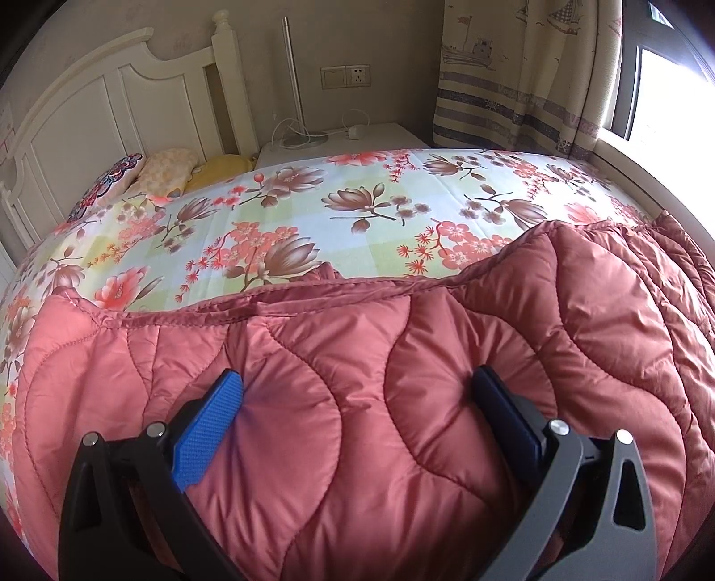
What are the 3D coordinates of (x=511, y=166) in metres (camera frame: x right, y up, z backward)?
(0.214, 0.176, -0.305)

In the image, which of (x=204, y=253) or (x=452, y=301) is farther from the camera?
(x=204, y=253)

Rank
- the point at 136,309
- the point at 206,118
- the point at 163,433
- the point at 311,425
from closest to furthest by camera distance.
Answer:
the point at 163,433, the point at 311,425, the point at 136,309, the point at 206,118

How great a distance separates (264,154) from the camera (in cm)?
76.0

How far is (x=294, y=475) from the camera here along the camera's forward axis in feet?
0.254

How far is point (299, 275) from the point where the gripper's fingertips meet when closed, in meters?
0.086

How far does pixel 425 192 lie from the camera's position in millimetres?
255

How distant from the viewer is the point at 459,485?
0.242 feet

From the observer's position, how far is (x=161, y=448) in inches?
2.17

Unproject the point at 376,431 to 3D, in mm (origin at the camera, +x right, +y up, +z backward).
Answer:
(7, -47, -87)

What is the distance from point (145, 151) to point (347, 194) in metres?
0.971

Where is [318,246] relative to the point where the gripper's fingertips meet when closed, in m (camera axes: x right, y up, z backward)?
(-0.029, 0.072, -0.079)

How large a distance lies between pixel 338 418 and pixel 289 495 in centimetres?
3.3

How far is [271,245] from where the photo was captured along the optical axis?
215 millimetres

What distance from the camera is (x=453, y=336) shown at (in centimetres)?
11.4

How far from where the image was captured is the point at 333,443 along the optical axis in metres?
0.084

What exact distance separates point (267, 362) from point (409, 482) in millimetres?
71

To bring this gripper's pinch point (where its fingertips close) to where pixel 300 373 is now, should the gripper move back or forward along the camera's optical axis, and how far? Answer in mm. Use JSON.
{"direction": "back", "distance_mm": 29}

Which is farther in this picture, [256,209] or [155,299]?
[256,209]

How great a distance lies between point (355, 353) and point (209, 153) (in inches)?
39.40

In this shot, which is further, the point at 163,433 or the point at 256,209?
the point at 256,209

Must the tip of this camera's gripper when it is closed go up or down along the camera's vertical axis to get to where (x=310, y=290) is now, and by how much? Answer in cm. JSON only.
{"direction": "up", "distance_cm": 3.7}

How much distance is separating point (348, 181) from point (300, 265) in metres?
0.131

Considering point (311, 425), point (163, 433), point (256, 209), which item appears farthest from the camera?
point (256, 209)

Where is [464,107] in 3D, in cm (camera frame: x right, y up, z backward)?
(30.1, 51.9, -59.5)

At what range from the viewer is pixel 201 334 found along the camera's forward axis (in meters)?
0.118

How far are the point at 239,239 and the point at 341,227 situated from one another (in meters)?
0.091
